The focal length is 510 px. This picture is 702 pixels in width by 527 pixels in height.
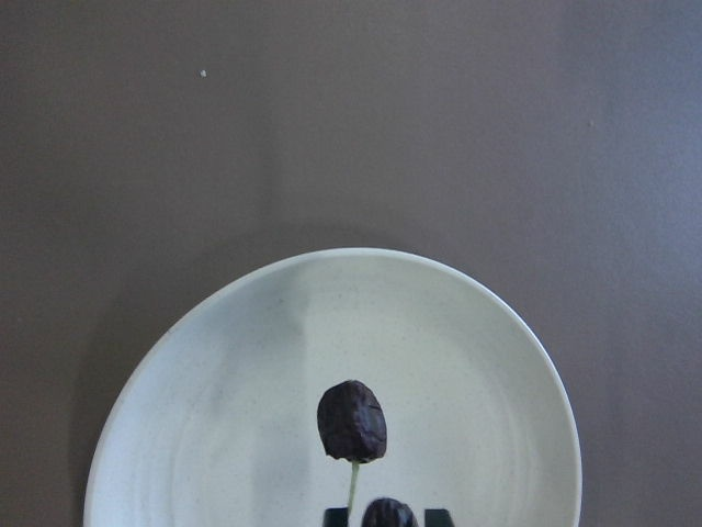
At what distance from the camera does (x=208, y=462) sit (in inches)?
8.08

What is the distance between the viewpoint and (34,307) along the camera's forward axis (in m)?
0.200

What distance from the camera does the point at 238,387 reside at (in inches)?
8.18

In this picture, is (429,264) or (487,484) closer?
(429,264)

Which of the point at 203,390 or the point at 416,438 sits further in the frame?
the point at 416,438

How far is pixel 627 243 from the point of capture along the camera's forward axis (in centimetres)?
26.1

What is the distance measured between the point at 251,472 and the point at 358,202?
124 millimetres

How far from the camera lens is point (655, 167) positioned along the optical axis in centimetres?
26.6

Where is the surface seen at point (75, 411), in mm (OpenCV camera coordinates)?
(-109, 57, 202)

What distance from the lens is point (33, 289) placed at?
0.655 feet

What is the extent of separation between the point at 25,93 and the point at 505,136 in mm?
208

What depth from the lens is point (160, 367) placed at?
0.185m

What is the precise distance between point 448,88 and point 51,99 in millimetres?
170

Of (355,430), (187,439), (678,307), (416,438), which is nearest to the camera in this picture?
(355,430)

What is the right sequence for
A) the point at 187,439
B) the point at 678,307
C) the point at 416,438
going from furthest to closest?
the point at 678,307 → the point at 416,438 → the point at 187,439

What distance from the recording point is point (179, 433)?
198 millimetres

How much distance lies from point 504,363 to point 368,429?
0.320ft

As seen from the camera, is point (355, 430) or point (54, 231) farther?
point (54, 231)

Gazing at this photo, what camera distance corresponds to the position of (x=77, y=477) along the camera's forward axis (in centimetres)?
20.2

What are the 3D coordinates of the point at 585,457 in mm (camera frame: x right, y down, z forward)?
(116, 95, 252)

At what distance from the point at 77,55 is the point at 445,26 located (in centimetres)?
16.2

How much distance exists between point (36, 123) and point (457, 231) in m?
0.183

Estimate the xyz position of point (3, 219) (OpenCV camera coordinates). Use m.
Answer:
(-0.135, -0.018, 0.198)
